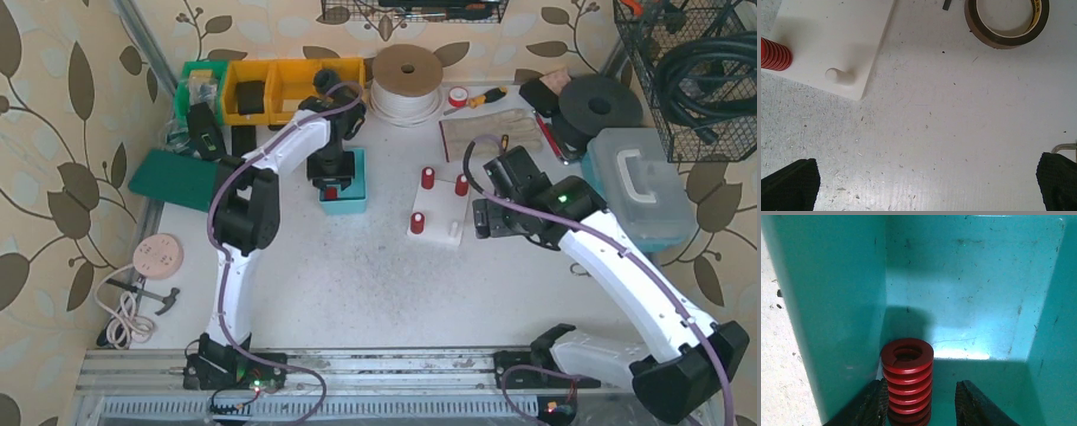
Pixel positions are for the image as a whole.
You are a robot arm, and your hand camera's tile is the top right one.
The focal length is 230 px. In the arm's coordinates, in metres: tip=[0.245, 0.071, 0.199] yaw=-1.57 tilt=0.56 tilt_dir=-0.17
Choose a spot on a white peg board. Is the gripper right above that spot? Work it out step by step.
White peg board: at (833, 22)
Going straight down, the gripper lands at: (909, 127)
Gap right in the picture: about -0.088 m
Gap up in the picture: about 0.120 m
Picture right, in the arm's axes = (cos(yaw), sin(yaw)) = (cos(-1.57), sin(-1.57)) = (0.001, -1.000)
Picture up, in the arm's axes = (-sin(yaw), cos(yaw)) = (1.000, 0.001)
Move = gap right * picture right + gap up * picture up = -0.088 * (0.001, -1.000) + 0.120 * (1.000, 0.001) = (0.120, 0.088) m
Target = tip + move = (0.245, 0.071) + (0.120, 0.088) = (0.365, 0.159) m
Length of the move = sqrt(0.120^2 + 0.088^2) = 0.149 m
Lined up (within 0.02 m)? 0.149 >= 0.02, so no
